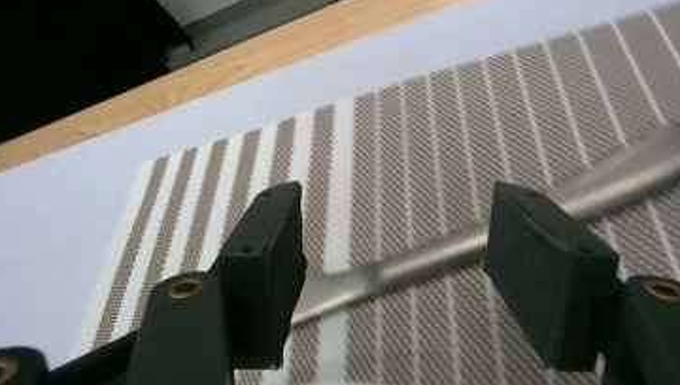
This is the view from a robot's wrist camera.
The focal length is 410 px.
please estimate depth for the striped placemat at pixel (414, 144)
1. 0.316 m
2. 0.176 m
2
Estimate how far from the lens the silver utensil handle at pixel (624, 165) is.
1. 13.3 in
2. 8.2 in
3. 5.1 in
3
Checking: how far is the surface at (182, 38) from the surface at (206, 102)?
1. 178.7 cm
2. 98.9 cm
1
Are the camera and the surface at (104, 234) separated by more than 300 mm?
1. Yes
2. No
2
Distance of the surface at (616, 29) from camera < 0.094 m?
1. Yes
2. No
2
